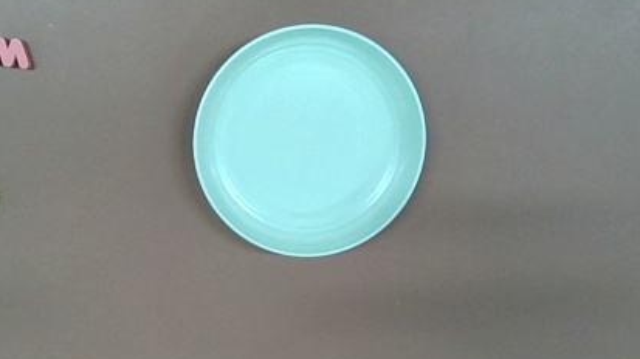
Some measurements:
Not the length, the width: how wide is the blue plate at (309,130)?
197mm
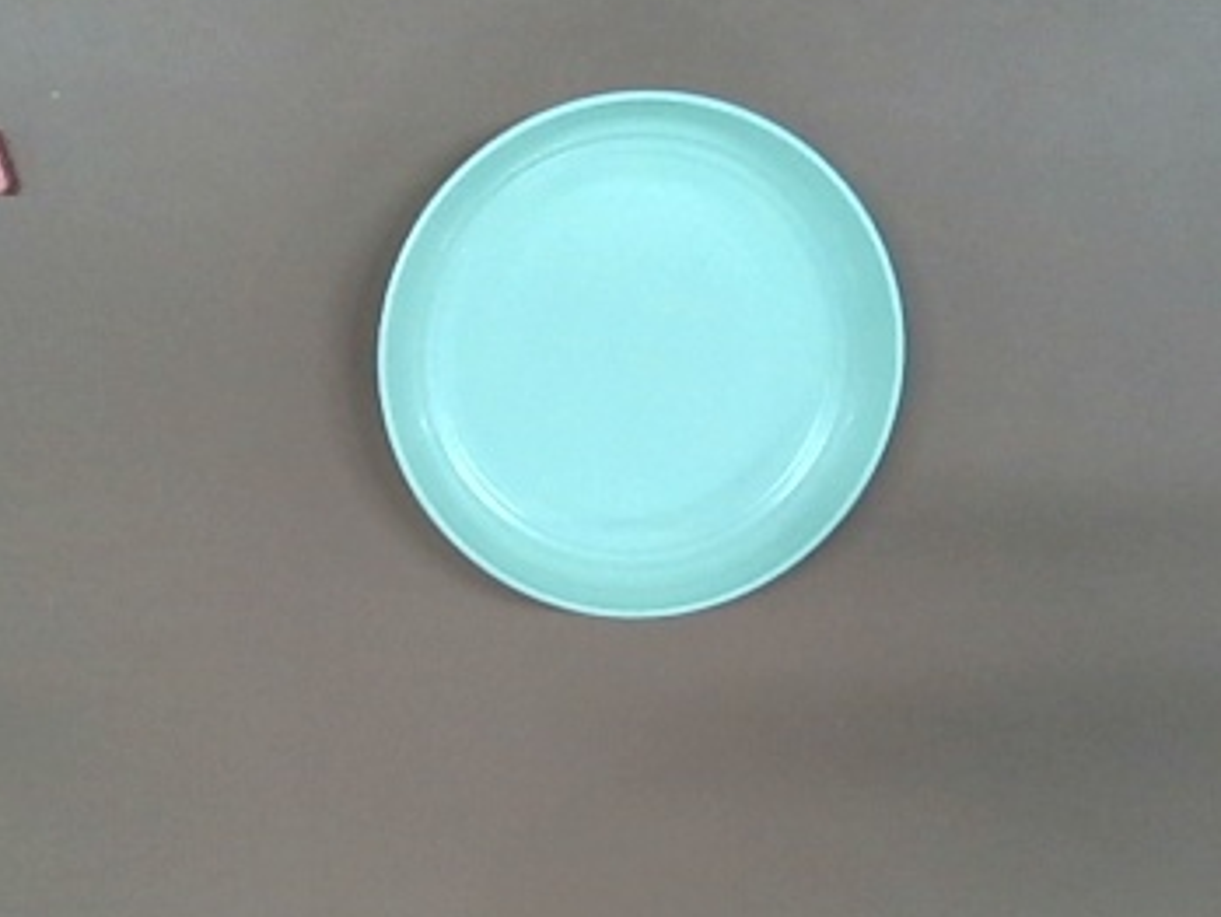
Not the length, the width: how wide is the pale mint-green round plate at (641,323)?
197mm
